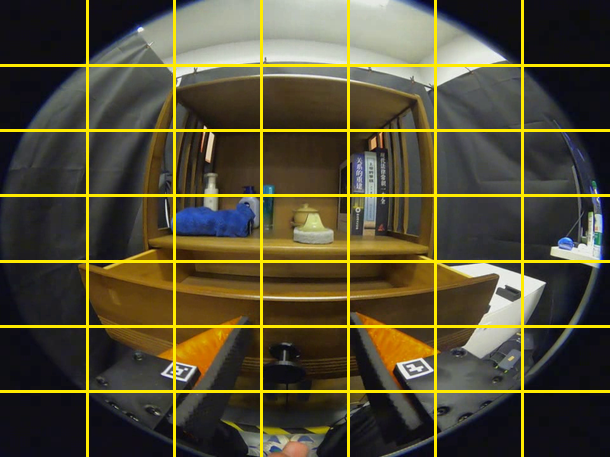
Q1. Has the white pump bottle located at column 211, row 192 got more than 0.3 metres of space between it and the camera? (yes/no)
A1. Yes

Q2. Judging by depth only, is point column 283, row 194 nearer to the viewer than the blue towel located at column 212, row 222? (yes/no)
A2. No

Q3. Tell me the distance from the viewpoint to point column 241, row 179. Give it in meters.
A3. Its depth is about 0.691 metres.

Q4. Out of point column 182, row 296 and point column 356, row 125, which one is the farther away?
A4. Point column 356, row 125.

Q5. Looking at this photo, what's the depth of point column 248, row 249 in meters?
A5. About 0.352 metres from the camera.

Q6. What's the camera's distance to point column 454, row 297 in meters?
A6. I'd say 0.174 metres.

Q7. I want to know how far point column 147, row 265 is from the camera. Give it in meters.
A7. 0.285 metres, roughly.

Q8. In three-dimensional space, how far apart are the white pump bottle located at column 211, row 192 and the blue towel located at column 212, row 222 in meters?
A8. About 0.232 metres, straight-line.

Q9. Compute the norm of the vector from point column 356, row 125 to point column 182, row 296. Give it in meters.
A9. About 0.675 metres apart.

